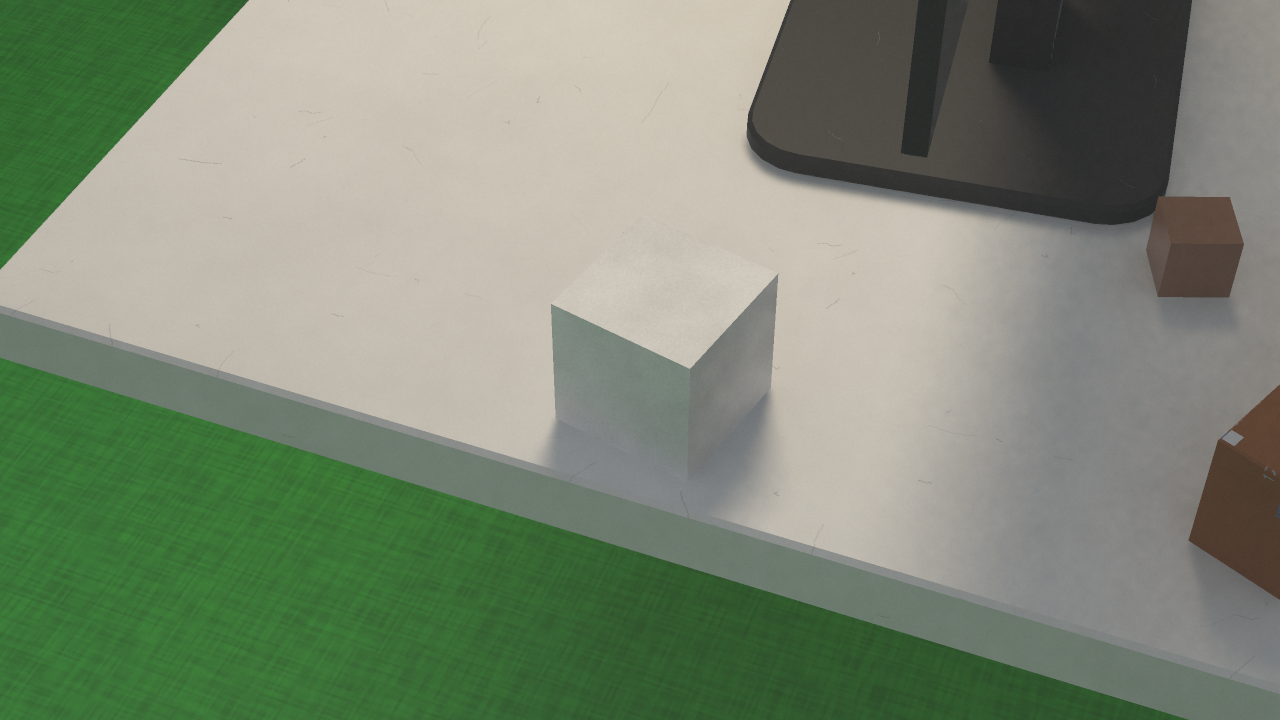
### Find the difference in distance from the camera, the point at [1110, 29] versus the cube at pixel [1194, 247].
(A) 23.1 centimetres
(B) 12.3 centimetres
B

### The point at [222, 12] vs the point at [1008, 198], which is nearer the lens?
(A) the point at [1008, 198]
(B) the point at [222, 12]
A

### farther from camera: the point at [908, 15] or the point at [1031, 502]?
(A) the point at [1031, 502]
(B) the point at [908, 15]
B

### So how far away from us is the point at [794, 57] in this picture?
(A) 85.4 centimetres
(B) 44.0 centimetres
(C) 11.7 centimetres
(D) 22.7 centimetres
A

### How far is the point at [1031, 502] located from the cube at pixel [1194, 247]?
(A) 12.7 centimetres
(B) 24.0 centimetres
A

